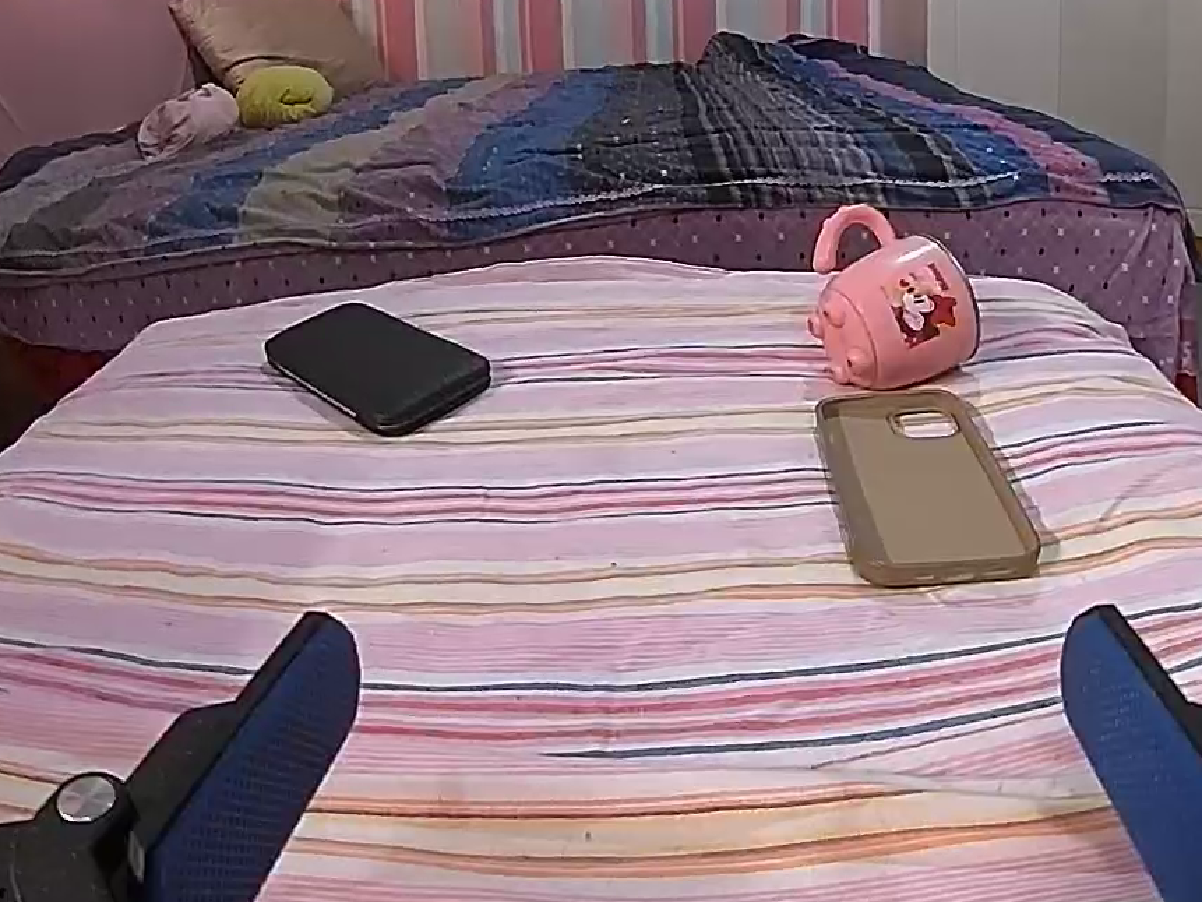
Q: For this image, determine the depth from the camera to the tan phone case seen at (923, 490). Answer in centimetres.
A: 36.7 centimetres
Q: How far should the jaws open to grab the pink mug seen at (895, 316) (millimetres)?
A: 85 millimetres
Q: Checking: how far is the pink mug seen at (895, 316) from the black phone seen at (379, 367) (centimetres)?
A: 29.0 centimetres
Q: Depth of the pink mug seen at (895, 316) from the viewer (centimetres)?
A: 44.0 centimetres
